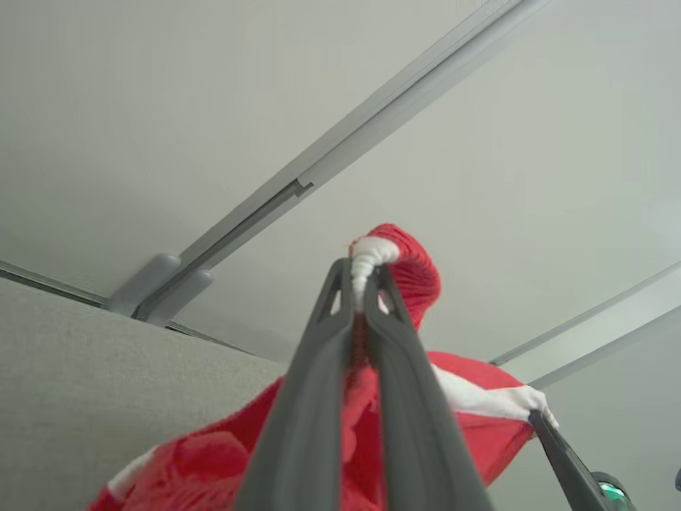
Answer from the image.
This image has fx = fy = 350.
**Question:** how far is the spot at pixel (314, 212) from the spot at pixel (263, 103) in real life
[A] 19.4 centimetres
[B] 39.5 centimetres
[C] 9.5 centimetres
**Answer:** [A]

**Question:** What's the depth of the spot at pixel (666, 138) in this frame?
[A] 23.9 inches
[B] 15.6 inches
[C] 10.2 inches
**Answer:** [A]

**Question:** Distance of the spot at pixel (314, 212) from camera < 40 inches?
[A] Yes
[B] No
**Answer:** [A]

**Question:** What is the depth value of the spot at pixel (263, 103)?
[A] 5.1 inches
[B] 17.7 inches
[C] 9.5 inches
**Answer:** [B]

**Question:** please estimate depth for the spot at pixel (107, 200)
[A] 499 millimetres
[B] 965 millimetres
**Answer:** [A]

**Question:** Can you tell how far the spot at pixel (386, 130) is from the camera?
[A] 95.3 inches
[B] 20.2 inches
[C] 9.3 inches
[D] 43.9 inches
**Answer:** [B]

